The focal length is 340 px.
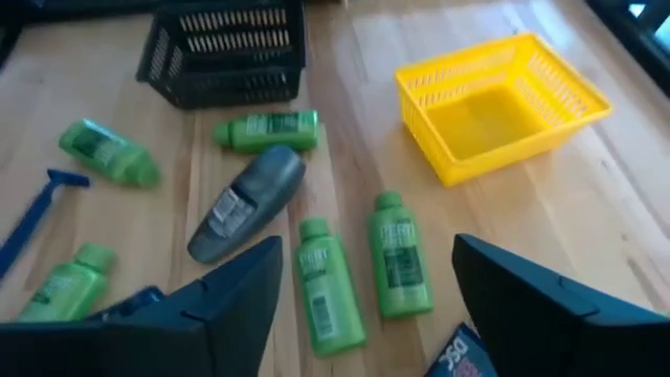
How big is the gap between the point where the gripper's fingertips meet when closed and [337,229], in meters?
0.179

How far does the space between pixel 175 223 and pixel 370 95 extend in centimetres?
23.1

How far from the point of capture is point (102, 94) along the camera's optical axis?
0.371 metres

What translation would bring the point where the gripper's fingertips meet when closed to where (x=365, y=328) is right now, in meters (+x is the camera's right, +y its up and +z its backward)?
(0.008, -0.084, -0.138)

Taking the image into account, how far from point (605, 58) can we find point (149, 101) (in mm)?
522

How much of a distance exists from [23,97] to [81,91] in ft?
0.200

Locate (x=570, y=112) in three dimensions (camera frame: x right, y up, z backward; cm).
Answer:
(21.1, 7.0, -30.8)

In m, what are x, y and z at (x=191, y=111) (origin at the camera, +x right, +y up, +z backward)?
(-0.160, 0.082, -0.356)

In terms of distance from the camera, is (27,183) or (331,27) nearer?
(27,183)

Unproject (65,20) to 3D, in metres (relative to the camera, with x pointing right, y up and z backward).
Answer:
(-0.361, 0.220, -0.435)

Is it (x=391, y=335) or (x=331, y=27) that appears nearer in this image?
(x=391, y=335)

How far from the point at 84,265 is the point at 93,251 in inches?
0.44

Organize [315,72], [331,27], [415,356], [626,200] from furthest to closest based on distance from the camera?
[331,27]
[315,72]
[626,200]
[415,356]

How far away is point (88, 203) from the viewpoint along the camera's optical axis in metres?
0.302

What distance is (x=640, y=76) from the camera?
372 mm

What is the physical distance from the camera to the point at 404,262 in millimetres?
246

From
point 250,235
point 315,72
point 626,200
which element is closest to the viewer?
point 250,235

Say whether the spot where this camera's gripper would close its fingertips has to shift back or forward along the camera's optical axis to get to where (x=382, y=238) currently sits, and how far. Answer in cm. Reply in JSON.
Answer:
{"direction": "forward", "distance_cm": 14.8}

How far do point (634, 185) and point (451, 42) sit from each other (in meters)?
0.243

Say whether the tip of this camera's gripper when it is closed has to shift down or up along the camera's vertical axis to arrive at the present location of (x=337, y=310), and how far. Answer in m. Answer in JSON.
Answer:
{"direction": "down", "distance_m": 0.066}

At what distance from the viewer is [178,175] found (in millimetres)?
316

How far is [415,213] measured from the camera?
294 millimetres

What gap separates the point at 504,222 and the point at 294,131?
20.2 cm

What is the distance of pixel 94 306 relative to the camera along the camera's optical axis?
254mm

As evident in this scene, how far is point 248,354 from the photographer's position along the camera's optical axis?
7.7 centimetres

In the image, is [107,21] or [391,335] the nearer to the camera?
[391,335]

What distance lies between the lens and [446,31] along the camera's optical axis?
1.367ft
